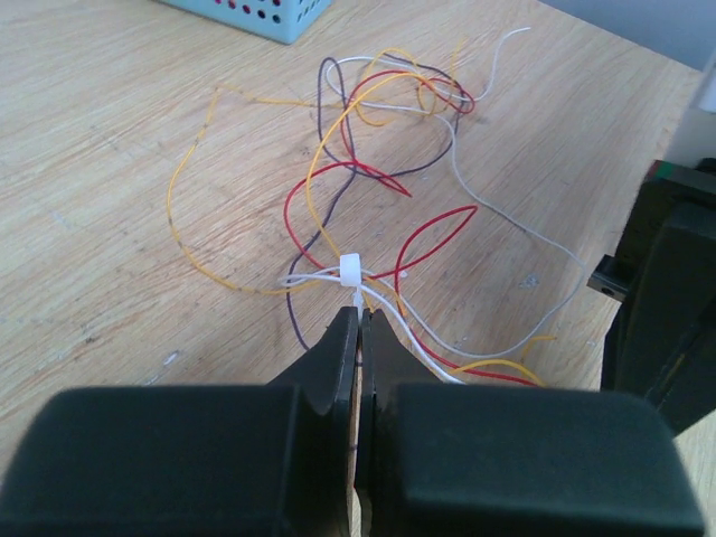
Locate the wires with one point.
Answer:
(369, 168)

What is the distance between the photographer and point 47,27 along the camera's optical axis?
36.7 cm

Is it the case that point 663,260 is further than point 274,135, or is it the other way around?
point 274,135

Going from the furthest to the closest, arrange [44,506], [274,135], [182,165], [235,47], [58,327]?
1. [235,47]
2. [274,135]
3. [182,165]
4. [58,327]
5. [44,506]

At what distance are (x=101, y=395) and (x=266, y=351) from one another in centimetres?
20.4

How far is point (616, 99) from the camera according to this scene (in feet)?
1.45

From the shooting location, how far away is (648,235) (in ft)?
0.50

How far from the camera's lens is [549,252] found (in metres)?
0.31

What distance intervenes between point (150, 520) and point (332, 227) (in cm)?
26.5

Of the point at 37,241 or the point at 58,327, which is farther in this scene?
the point at 37,241

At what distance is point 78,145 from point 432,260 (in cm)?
25.1

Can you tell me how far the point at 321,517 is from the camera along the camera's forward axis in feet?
0.20

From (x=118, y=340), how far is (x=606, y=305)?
0.964 ft

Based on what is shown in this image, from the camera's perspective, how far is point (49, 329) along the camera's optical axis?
0.724 ft

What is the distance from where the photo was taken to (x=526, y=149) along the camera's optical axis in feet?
1.22

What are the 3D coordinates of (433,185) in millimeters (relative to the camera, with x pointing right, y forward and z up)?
(56, 328, 63)

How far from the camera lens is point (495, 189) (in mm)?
336

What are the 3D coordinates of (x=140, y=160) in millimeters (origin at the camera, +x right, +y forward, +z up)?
(-149, 297, 75)
